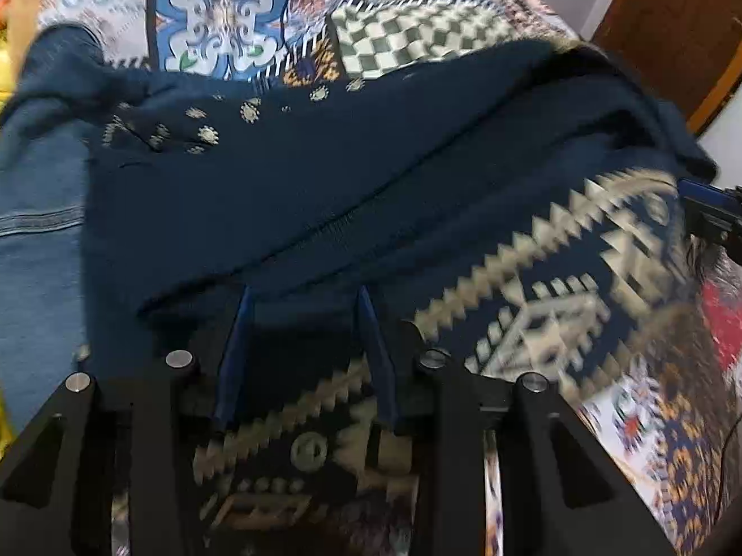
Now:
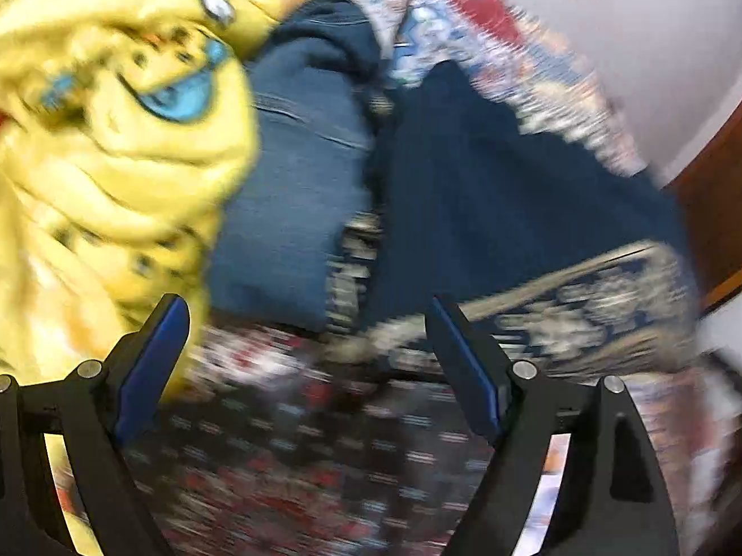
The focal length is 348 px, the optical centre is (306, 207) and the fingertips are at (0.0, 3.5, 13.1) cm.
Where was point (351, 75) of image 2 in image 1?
[85, 116]
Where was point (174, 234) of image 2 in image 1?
out of view
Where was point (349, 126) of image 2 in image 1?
[80, 195]
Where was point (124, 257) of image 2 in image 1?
out of view
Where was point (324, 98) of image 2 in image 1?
[50, 175]
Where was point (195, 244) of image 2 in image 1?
out of view
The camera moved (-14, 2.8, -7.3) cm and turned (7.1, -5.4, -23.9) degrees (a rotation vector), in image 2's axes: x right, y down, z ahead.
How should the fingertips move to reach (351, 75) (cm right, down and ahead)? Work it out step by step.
In image 1: (85, 116)
Lens distortion: too large to triangulate
Estimated depth ≈ 29.3 cm
Right of the camera ≈ 4.0 cm
Down from the camera ≈ -11.7 cm
Offset = (right, down, depth) − fingertips = (4.0, -11.7, 29.3) − (0.0, 3.5, 13.1) = (4.0, -15.2, 16.2) cm
Would the fingertips close on that exact spot? no
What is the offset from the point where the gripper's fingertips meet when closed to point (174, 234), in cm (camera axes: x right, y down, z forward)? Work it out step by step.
In image 1: out of view, so can't triangulate
Estimated depth ≈ 17.5 cm
Right of the camera ≈ -7.0 cm
Down from the camera ≈ 1.5 cm
Offset = (right, down, depth) − fingertips = (-7.0, 1.5, 17.5) − (0.0, 3.5, 13.1) = (-7.0, -2.0, 4.4) cm
Would the fingertips close on that exact spot? no
